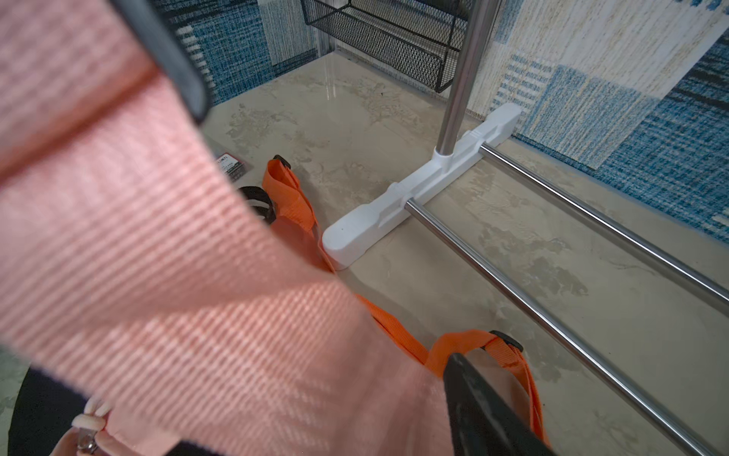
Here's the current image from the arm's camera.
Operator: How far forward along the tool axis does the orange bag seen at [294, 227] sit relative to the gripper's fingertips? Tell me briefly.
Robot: 0.201 m along the approach axis.
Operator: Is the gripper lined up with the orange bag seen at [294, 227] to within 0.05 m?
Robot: No.
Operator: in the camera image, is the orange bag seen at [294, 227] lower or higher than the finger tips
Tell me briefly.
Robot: In the camera image, the orange bag seen at [294, 227] appears higher than the finger tips.
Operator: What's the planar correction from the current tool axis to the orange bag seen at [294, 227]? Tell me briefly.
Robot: Shift 0.078 m to the left and 0.046 m down.
